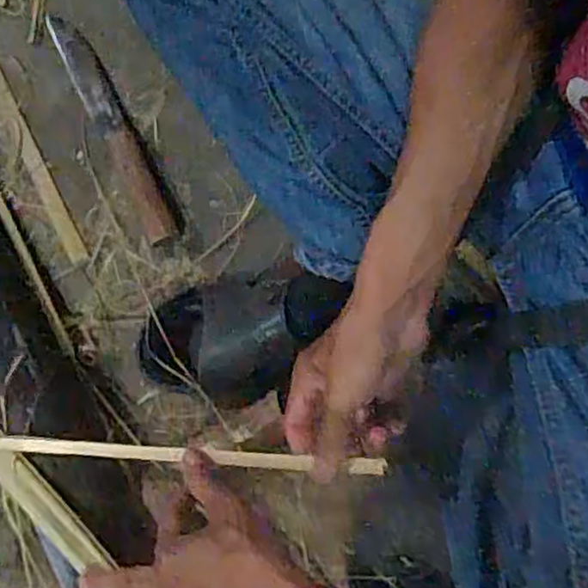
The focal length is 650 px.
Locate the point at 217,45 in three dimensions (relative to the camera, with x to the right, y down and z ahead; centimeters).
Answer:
(-6.2, -20.0, 49.5)

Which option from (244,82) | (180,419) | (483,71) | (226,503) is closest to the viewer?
(483,71)

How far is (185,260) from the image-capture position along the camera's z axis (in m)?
0.678

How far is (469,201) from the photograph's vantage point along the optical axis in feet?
1.400

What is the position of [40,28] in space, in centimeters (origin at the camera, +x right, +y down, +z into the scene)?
(-29.4, -30.7, 70.0)

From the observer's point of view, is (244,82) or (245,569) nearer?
(245,569)

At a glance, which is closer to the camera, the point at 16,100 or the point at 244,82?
the point at 244,82

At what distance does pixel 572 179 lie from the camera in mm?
404

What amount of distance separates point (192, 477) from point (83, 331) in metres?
0.226

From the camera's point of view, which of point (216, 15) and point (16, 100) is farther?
point (16, 100)

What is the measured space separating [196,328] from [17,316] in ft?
0.556

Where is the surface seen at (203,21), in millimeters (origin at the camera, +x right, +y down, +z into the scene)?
(-71, -214, 479)

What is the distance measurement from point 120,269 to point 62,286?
6.1 cm

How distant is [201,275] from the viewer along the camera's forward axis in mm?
682

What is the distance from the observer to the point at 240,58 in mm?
496

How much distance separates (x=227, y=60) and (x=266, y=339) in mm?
251

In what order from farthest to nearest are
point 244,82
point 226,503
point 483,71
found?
1. point 244,82
2. point 226,503
3. point 483,71

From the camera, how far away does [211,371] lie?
2.018 ft

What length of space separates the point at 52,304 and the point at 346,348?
0.335 m

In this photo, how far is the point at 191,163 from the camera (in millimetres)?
700

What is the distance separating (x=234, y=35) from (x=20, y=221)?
33.0cm

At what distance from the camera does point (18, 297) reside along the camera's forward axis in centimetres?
62.4

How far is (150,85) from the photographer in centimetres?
71.0
